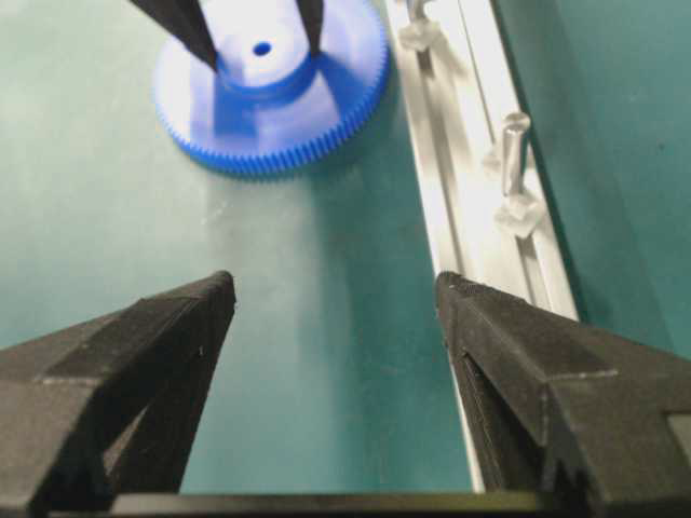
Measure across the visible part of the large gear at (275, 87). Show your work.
Physical span ≈ 13.9 cm
Endpoints: (154, 87), (383, 87)
Span in pixels = 383 − 154 = 229 px
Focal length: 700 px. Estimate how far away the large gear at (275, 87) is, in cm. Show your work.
Depth = focal length × physical span ÷ span in pixels = 700 × 13.9 ÷ 229 = 42.5 cm
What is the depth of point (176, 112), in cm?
41.0
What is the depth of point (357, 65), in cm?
39.8
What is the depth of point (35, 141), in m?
0.440
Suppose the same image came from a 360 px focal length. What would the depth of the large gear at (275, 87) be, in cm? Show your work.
Depth = focal length × physical span ÷ span in pixels = 360 × 13.9 ÷ 229 = 21.9 cm
